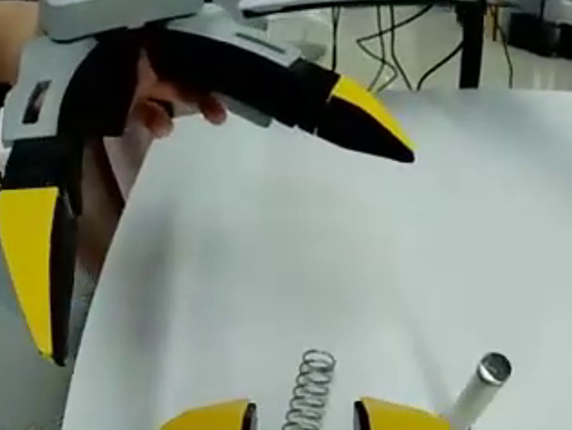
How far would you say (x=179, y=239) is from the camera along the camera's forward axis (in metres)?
0.260

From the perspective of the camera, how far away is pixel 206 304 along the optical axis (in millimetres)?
210

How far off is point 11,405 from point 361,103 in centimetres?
22.7

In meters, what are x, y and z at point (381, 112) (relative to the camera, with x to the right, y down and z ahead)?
(0.043, -0.047, 0.166)

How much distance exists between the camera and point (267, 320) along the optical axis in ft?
0.645

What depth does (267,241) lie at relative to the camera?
24.9 centimetres

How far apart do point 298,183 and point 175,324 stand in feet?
0.494

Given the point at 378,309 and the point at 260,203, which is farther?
the point at 260,203

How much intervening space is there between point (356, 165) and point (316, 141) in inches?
2.33

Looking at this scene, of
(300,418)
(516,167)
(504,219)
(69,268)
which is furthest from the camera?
(516,167)

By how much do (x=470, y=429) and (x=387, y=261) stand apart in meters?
0.113

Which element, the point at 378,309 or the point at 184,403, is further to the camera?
the point at 378,309

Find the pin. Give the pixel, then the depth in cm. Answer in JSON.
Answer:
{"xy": [482, 389], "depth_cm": 10.3}

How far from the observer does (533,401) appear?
13.6 cm

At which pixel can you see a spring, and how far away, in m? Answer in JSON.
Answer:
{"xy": [307, 407], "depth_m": 0.152}

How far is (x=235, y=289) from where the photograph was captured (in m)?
0.216

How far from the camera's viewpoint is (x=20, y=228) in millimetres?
86

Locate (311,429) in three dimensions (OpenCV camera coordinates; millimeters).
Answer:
(11, 90, 144)

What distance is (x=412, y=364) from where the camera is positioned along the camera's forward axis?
165 mm
